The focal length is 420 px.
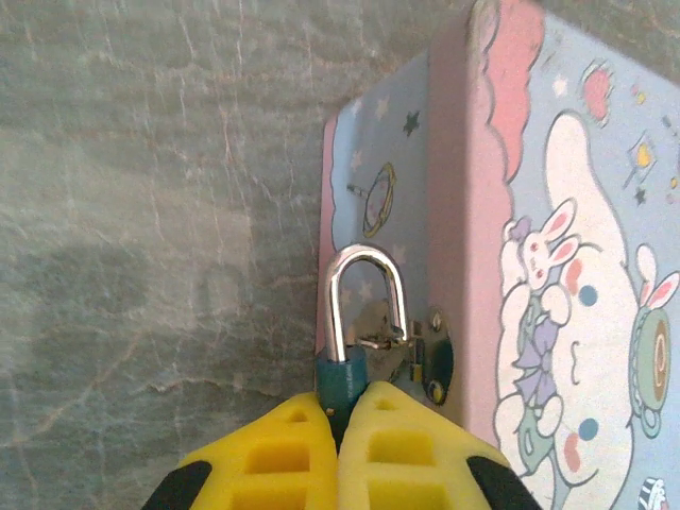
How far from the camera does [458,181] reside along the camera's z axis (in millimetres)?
94

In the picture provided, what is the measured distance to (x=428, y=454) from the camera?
67 mm

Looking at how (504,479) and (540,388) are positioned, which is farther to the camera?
(540,388)

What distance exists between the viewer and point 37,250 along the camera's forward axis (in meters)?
0.112

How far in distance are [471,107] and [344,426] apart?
7.3 centimetres

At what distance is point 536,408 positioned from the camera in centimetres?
9.8

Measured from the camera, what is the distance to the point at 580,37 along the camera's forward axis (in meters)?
0.112

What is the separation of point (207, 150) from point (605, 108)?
0.120 metres

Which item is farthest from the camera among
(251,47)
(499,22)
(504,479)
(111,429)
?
(251,47)

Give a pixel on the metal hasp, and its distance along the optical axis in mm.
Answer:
(430, 357), 97 mm

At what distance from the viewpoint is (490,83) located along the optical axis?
9.4cm

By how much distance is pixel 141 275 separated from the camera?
0.125 metres

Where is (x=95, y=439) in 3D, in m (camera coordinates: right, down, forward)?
(-0.068, 0.052, 0.117)

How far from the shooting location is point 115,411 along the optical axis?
0.393 ft

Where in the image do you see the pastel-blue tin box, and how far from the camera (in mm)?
(553, 244), 103 mm

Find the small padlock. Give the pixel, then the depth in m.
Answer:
(341, 378), 0.083 m

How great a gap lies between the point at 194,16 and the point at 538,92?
109mm

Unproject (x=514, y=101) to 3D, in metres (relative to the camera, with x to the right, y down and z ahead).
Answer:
(0.042, -0.036, 0.098)

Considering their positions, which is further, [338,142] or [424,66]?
[338,142]

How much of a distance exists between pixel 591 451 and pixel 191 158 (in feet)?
0.464
